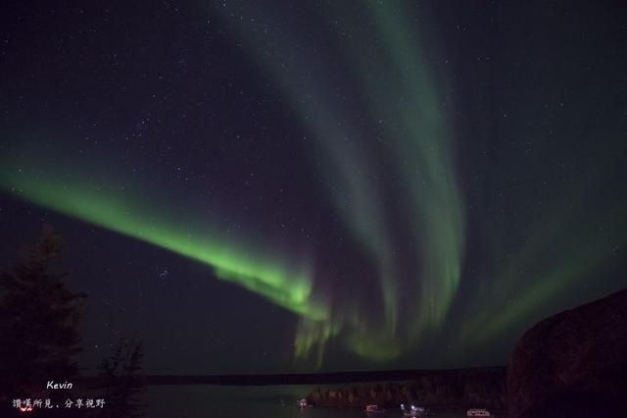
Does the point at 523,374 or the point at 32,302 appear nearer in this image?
the point at 523,374

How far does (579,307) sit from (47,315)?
22.4 m

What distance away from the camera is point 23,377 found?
20297mm

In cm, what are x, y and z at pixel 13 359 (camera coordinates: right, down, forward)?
(-1279, 640, 2038)

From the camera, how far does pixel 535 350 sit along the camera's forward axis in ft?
60.3

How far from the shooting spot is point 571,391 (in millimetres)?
15992

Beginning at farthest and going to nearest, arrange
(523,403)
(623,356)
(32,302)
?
(32,302) → (523,403) → (623,356)

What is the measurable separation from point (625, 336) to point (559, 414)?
3.39 meters

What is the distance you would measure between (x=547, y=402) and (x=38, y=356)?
20.7 meters

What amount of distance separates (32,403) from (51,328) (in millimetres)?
3166

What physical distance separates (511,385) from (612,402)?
4.75 m

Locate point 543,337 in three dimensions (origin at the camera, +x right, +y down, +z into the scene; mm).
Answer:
(8899, 4952, 18531)

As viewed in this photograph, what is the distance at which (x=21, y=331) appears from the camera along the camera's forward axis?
20.8 m

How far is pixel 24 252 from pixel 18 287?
68.4 inches

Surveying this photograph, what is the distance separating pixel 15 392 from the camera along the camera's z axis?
2002 cm

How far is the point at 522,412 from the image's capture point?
17.6 metres

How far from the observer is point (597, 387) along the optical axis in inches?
598

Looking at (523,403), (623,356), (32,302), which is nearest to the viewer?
(623,356)

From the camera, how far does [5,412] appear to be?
1872 cm

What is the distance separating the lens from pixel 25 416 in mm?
18828

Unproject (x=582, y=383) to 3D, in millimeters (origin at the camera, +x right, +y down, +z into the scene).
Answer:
(8818, 5702, 15688)

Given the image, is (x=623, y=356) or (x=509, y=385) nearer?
(x=623, y=356)

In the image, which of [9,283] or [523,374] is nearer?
[523,374]
